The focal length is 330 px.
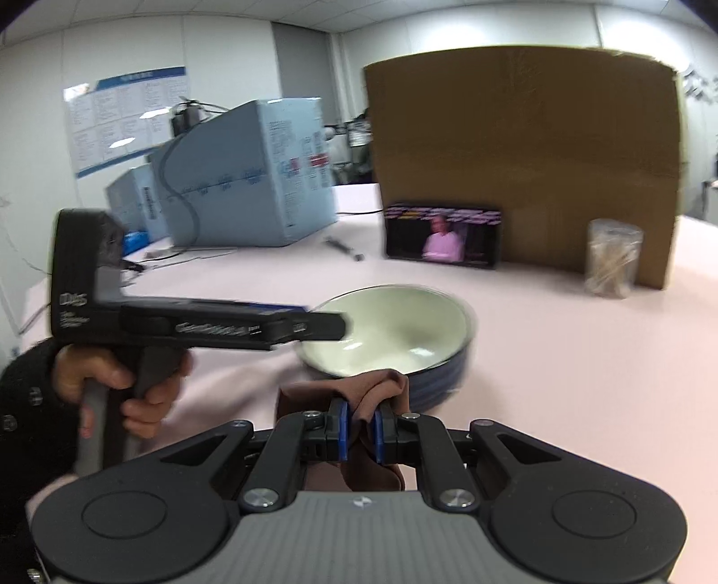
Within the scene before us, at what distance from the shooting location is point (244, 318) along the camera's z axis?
15.4cm

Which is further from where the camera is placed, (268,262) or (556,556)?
(268,262)

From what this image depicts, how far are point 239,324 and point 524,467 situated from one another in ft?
0.44

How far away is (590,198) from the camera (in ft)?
0.99

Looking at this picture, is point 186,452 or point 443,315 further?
point 443,315

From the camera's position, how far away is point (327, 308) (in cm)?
25.0

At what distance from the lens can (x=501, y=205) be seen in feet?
1.23

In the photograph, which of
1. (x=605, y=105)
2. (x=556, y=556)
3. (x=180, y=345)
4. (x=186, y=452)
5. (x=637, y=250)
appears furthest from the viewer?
(x=637, y=250)

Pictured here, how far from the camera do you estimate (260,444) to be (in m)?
0.09

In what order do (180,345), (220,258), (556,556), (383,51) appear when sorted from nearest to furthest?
(556,556), (180,345), (220,258), (383,51)

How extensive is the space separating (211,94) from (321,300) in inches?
125.03

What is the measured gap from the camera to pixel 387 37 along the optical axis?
318.2 cm

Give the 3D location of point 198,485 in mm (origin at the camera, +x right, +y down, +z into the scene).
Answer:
(-32, 33, 55)

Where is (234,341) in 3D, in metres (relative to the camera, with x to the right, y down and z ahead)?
(-0.061, 0.011, 0.153)

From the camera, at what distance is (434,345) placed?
25.3cm

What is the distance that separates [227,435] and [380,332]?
194 millimetres

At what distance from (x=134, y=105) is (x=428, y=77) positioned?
2.83 metres

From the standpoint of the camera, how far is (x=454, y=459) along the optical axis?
0.07 m

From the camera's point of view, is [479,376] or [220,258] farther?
[220,258]

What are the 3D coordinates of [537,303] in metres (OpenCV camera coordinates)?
(0.183, -0.016, 0.312)

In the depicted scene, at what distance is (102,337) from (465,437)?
0.588 ft

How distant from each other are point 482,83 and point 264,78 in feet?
11.64

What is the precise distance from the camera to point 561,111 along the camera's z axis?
0.27 metres
